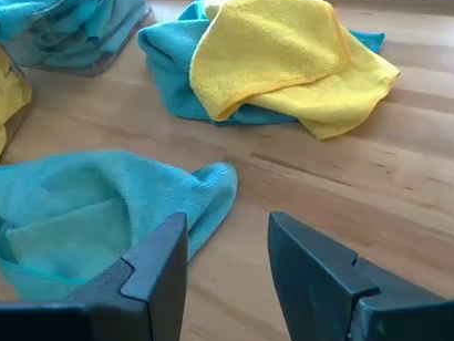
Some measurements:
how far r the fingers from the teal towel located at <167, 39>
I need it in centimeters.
approximately 28.9 cm

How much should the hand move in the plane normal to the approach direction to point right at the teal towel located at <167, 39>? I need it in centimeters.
left by 4.2 cm, then up by 4.8 cm

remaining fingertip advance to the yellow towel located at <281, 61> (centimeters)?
approximately 23.2 cm

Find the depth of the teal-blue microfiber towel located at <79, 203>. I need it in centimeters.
approximately 32.9 cm

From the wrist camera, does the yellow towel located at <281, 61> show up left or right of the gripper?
right

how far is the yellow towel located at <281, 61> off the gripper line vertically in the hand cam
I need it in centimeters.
up by 3.0 cm

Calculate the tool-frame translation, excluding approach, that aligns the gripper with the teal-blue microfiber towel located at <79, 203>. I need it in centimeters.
left by 12.1 cm, then down by 9.3 cm

